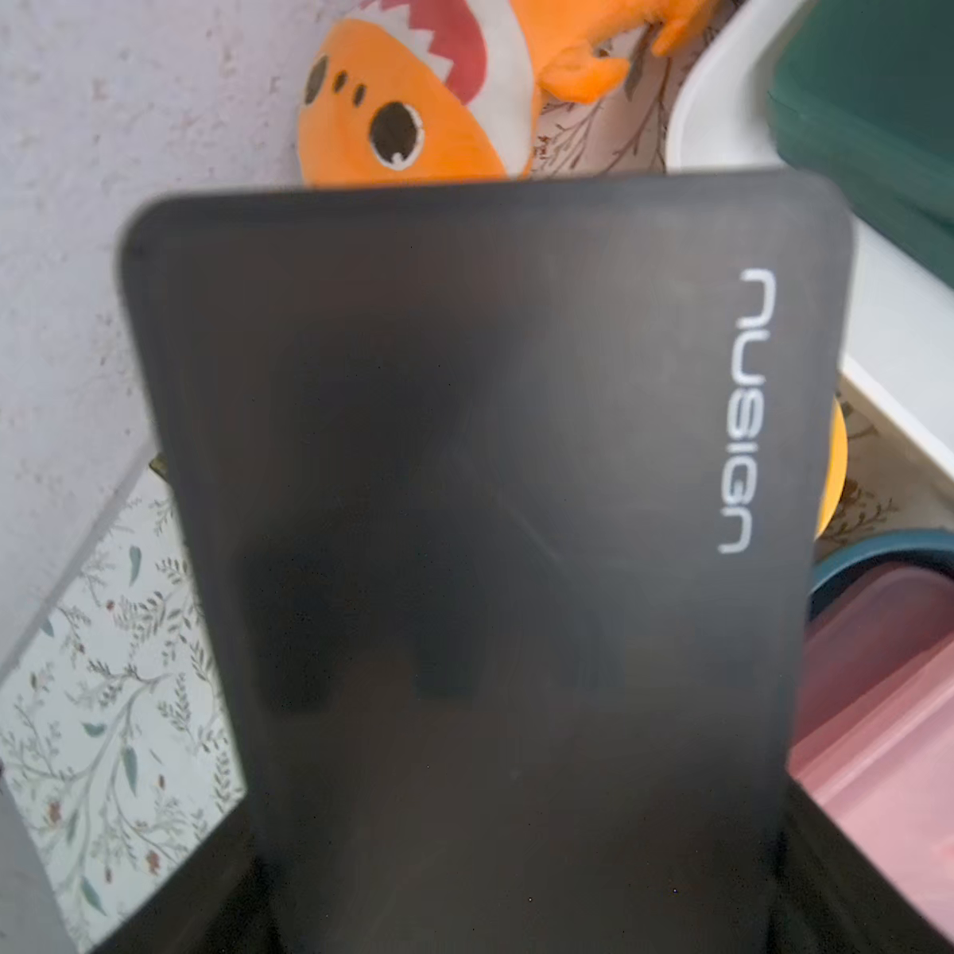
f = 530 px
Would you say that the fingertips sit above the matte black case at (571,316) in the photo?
no

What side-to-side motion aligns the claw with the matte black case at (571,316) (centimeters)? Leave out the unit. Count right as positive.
+0.3

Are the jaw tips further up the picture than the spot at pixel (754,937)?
yes

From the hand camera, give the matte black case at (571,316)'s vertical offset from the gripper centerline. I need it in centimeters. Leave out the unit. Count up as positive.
+7.7

